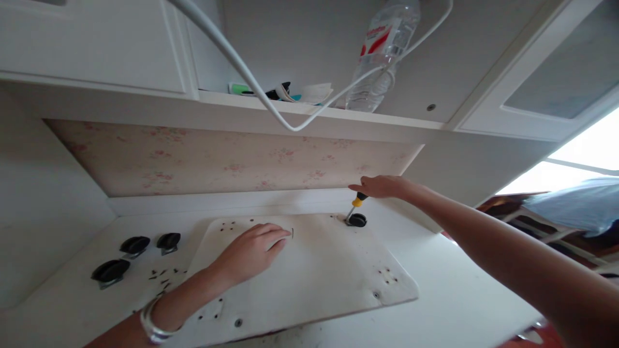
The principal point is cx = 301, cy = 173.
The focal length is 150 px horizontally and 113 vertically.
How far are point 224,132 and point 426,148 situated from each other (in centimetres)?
84.2

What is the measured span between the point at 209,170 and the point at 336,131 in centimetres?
49.4

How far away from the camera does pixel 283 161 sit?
1.875 feet

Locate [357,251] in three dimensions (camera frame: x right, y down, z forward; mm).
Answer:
(151, 280, 405)

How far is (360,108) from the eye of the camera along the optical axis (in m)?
0.296

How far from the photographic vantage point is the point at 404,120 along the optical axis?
0.240 metres

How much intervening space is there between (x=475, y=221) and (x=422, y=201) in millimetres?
60

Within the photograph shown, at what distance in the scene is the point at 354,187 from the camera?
391 millimetres

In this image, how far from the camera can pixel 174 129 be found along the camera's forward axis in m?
0.424

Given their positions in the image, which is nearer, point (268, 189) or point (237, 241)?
point (237, 241)

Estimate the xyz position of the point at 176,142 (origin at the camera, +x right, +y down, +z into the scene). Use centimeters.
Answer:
(-37.7, -12.1, 45.0)

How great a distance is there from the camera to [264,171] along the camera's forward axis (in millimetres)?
586

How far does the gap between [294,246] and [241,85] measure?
50.9 centimetres

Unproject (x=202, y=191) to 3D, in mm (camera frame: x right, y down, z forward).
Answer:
(-400, 95, 604)

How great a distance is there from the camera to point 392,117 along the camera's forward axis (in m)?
0.229

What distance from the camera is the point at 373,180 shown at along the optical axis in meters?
0.357

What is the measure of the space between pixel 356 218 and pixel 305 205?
0.238 meters

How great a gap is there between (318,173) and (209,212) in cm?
45.4

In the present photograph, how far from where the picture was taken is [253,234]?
267 millimetres
